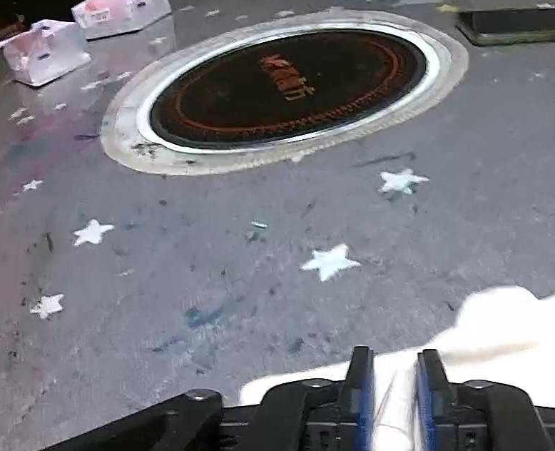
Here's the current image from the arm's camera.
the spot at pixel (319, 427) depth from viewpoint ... 3.8in
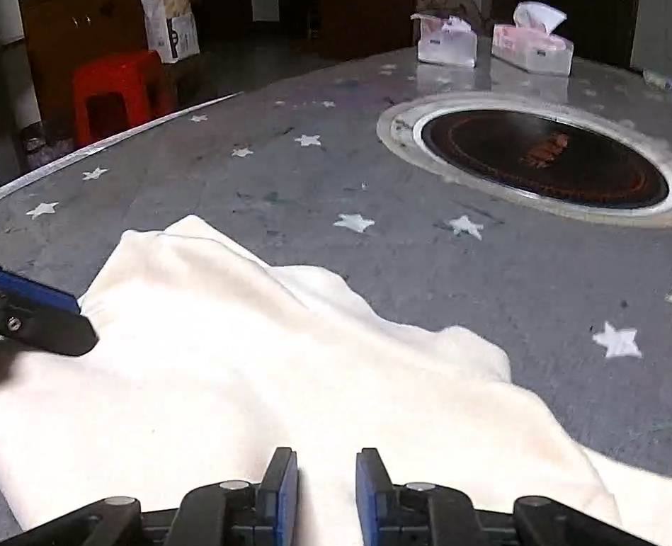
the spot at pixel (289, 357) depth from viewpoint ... 7.4in
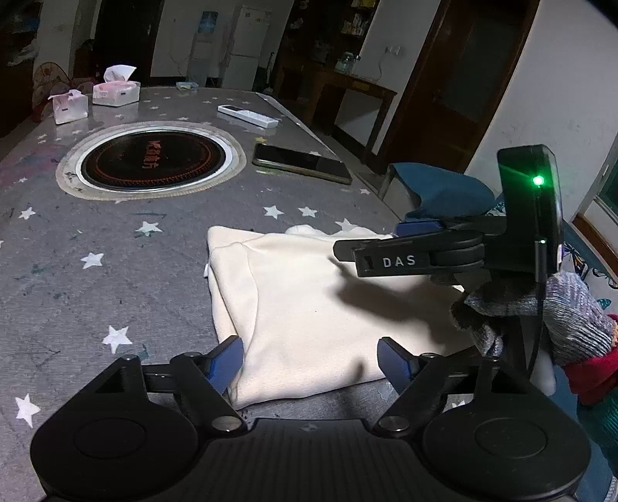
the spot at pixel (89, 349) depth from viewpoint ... 6.0in
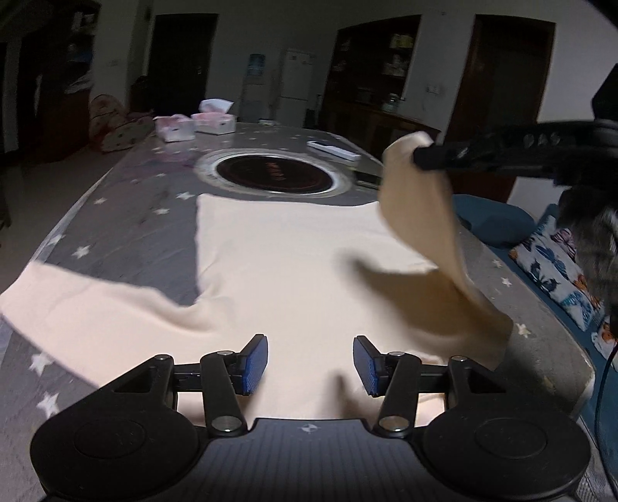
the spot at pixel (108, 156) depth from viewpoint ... 94.0in
